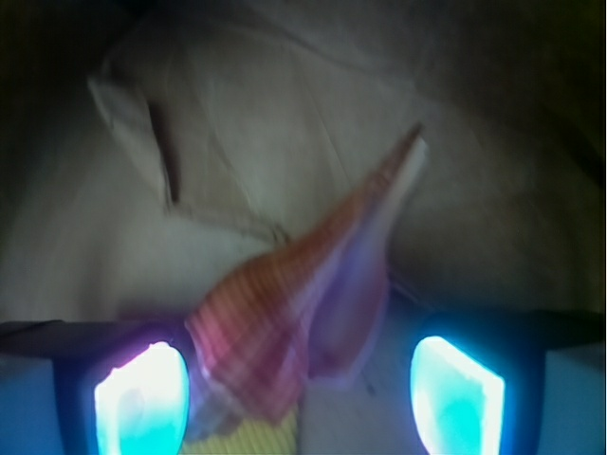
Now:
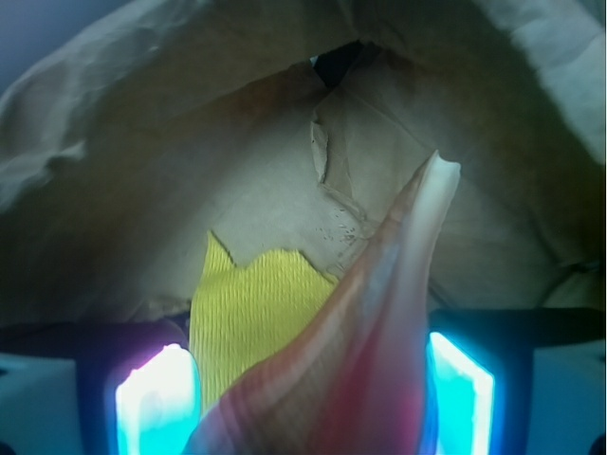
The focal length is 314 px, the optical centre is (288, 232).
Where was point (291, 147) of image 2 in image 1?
[103, 154]
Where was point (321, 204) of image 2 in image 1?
[200, 240]
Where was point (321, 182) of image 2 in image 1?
[173, 203]
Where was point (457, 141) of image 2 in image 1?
[401, 37]
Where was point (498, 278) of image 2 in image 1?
[551, 252]
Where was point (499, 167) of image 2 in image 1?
[486, 60]
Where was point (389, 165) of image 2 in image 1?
[297, 121]
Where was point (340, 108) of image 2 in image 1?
[166, 46]
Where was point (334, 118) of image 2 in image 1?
[159, 69]
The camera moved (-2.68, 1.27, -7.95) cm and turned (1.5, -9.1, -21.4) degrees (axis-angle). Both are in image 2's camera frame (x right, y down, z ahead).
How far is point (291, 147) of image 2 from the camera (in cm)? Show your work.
Same point in image 1: (103, 154)
Lens distortion: too large to triangulate
Depth by eye ≈ 16.6 cm
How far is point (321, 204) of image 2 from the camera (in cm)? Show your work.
Same point in image 1: (200, 240)
Lens distortion: small
With the camera's turn undone = (200, 240) rotated by (-1.5, 9.1, 21.4) degrees = (252, 225)
Parallax in x = 252 − 321 = -69 px
Pixels from centre = 252 − 288 = -36 px
Depth = (focal length × move right − pixels from centre × move ahead) ÷ parallax = (314 × (-2.68) − (-36) × (-7.95)) ÷ (-69) = (-841.52 − 286.2) ÷ (-69) = -1127.72 ÷ (-69) = 16.3 cm
